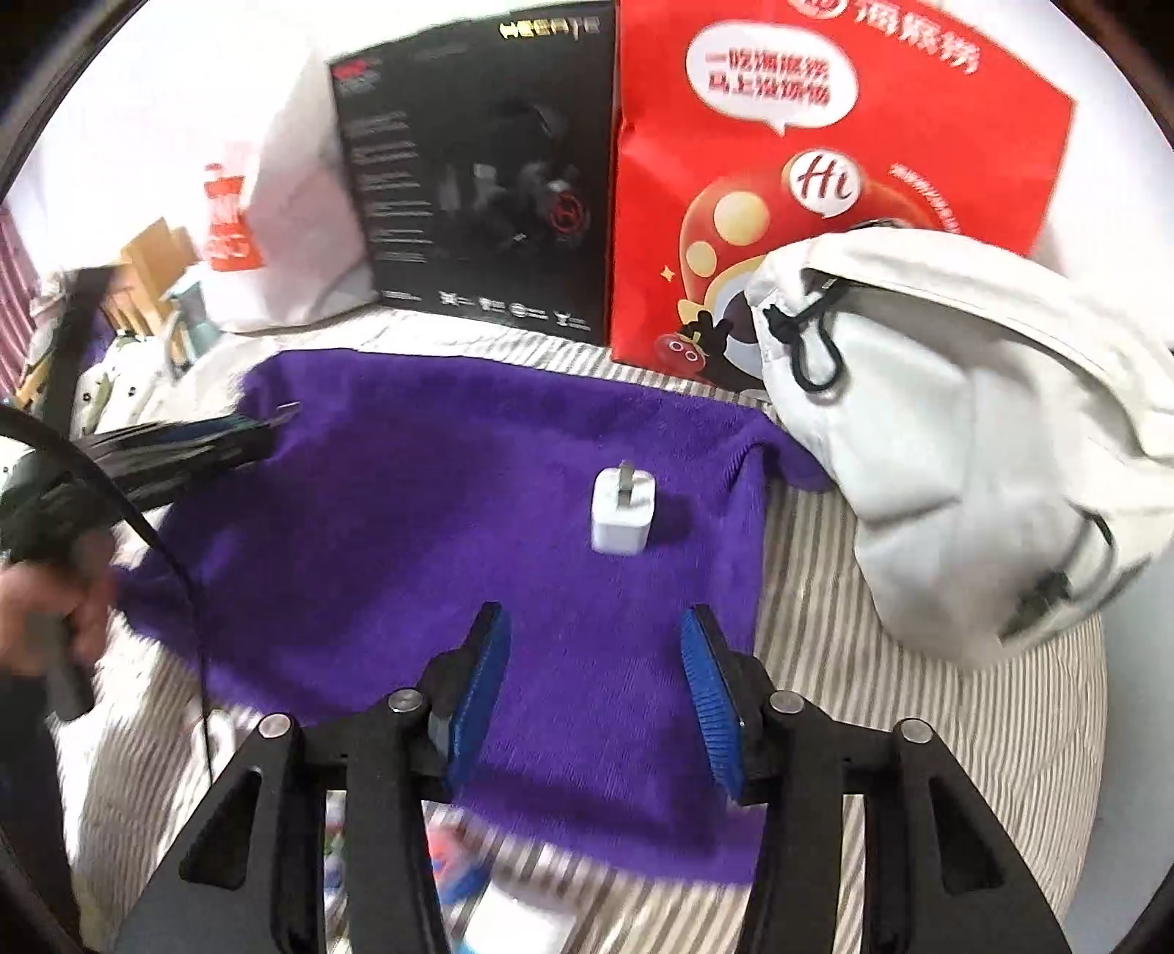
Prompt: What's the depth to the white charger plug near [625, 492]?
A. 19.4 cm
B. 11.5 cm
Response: A

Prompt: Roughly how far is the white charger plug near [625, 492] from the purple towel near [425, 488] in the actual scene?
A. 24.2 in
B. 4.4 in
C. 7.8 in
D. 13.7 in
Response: B

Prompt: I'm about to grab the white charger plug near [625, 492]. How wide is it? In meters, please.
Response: 0.027 m

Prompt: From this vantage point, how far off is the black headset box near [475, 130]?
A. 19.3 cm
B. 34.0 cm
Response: A

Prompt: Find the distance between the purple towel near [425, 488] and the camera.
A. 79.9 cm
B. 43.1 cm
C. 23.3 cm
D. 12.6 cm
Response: C

